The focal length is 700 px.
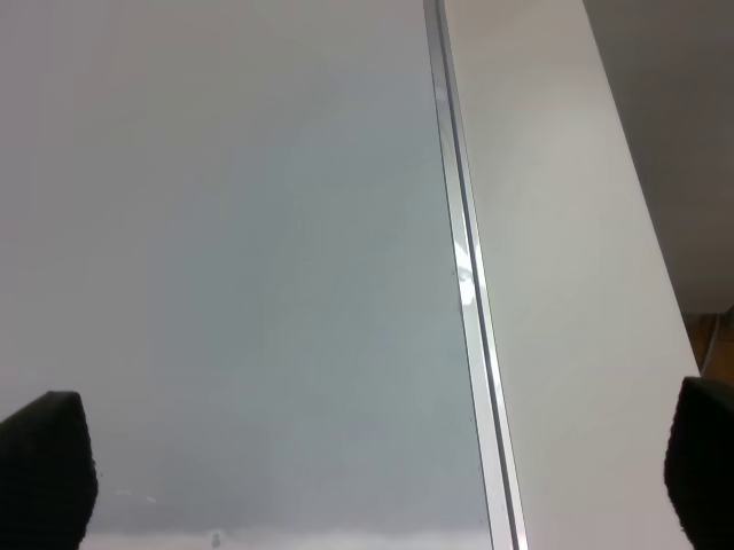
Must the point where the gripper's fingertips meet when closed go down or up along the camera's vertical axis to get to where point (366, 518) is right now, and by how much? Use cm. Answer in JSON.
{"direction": "down", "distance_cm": 9.8}

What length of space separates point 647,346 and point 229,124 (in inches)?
13.28

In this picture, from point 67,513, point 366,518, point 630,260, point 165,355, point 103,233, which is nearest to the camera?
point 67,513

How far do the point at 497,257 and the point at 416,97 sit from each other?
16.7 centimetres

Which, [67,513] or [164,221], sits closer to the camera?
[67,513]

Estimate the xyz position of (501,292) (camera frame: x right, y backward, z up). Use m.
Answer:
(0.089, -0.472, -0.011)

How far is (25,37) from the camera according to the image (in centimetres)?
55.7

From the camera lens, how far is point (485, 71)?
23.97 inches

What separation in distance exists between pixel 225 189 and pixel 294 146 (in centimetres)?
6.7

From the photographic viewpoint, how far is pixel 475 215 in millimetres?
510

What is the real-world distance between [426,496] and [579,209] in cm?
25.7

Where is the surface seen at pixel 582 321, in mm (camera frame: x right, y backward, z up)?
(141, -467, -30)

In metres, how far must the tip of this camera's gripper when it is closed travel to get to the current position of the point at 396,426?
0.290

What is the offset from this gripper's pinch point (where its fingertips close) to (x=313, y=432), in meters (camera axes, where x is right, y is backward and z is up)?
(-0.034, -0.275, -0.059)

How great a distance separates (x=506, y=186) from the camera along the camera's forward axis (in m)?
0.530

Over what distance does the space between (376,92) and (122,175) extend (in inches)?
8.39

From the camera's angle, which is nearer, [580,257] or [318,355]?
[318,355]

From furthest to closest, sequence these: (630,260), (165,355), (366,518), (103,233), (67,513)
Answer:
(630,260) > (103,233) > (165,355) > (366,518) > (67,513)

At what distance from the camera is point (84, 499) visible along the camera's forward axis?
0.118 metres

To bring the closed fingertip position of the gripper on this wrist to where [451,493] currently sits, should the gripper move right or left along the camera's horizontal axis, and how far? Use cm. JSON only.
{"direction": "right", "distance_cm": 4.2}

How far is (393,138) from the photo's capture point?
21.43 inches

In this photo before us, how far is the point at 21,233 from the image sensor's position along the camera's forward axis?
44.7 cm

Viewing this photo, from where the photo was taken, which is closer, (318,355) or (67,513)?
(67,513)

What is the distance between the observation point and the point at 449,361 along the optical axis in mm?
435

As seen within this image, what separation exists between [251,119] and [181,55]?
91mm

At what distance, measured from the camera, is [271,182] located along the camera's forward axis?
50.2 cm

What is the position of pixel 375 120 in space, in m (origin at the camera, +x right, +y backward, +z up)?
(0.005, -0.554, 0.123)
